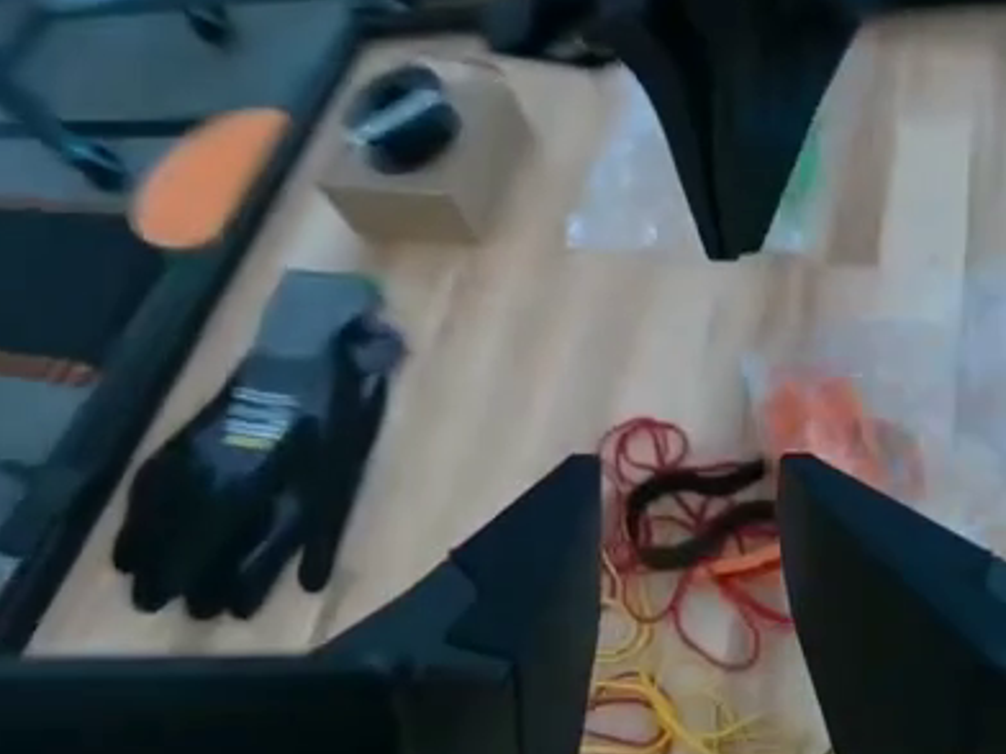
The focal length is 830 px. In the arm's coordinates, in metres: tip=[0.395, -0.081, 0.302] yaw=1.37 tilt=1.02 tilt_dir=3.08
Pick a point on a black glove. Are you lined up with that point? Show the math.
Black glove: at (257, 462)
Going straight down, the gripper lands: below the image
Offset right in the image ≈ -0.297 m
Offset up in the image ≈ 0.198 m
Image right, in the arm's axes = (cos(yaw), sin(yaw)) = (cos(1.37), sin(1.37)) = (0.199, 0.980)
Image up, in the arm's axes = (-sin(yaw), cos(yaw)) = (-0.980, 0.199)
Move = offset right × image right + offset up × image up = -0.297 × (0.199, 0.980) + 0.198 × (-0.980, 0.199) = (-0.253, -0.252) m
Target = tip + move = (0.395, -0.081) + (-0.253, -0.252) = (0.142, -0.333) m
Length of the move = √((-0.253)² + (-0.252)²) = 0.357 m
Lined up (within 0.02 m)? 0.357 ≥ 0.02, so no
